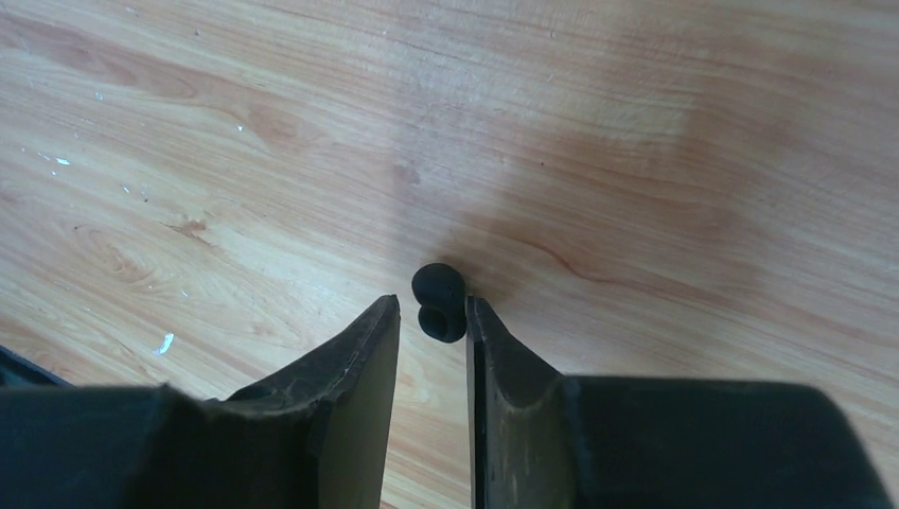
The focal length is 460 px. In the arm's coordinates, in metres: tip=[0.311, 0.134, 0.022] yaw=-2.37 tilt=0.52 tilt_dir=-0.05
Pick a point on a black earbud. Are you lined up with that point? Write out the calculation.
Black earbud: pixel (438, 281)
Where the gripper would land: (427, 306)
Error right in the image: about 0.004 m
Error up in the image: about 0.009 m
Image right, in the arm's axes = (cos(yaw), sin(yaw)) = (cos(-2.37), sin(-2.37)) = (-0.717, -0.697)
Image up, in the arm's axes = (-sin(yaw), cos(yaw)) = (0.697, -0.717)
Move = error right * image right + error up * image up = 0.004 * (-0.717, -0.697) + 0.009 * (0.697, -0.717) = (0.003, -0.009) m
New position = tip + move = (0.311, 0.134) + (0.003, -0.009) = (0.314, 0.125) m
Length of the move = sqrt(0.003^2 + (-0.009)^2) = 0.009 m
Lined up (within 0.02 m)? 0.009 < 0.02, so yes
